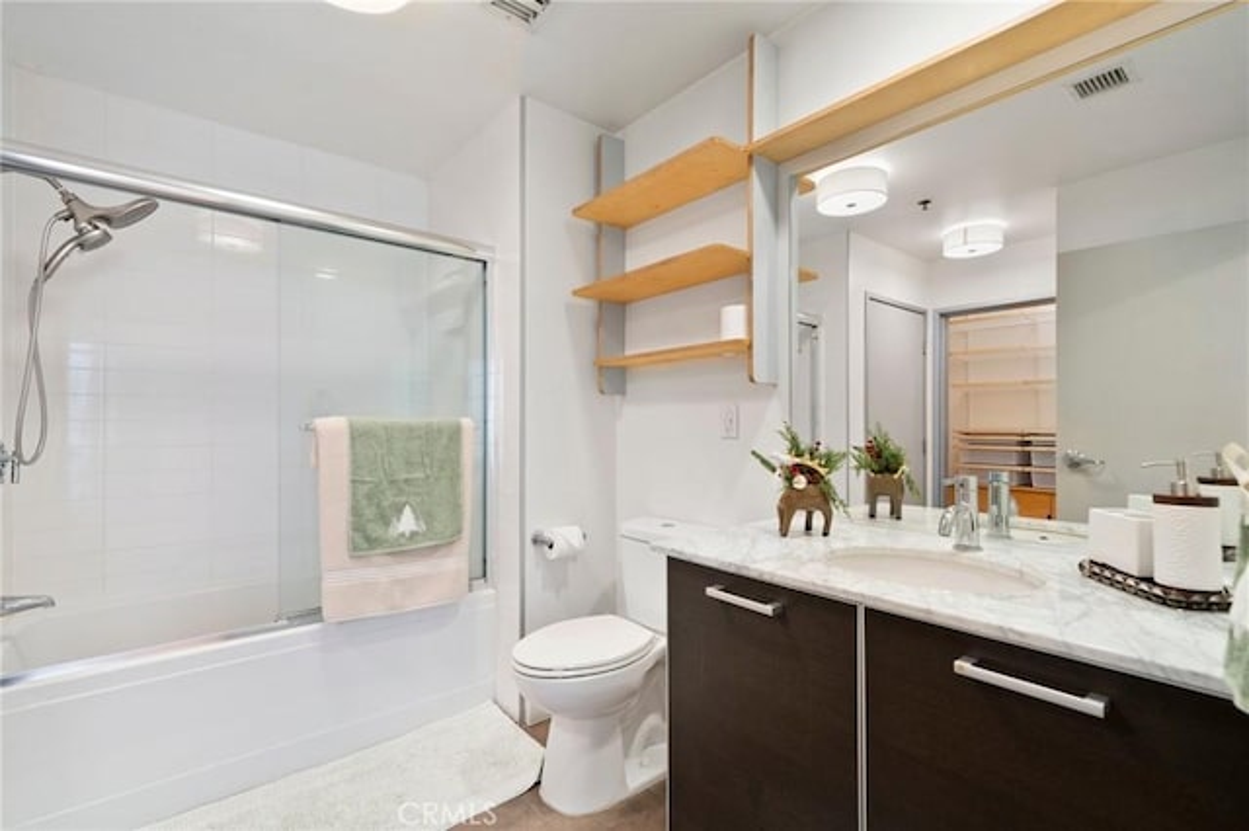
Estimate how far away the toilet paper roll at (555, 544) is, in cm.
208.6
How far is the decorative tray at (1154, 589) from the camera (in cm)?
87.1
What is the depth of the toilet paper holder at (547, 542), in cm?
209.5
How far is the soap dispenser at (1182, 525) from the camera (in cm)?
86.3
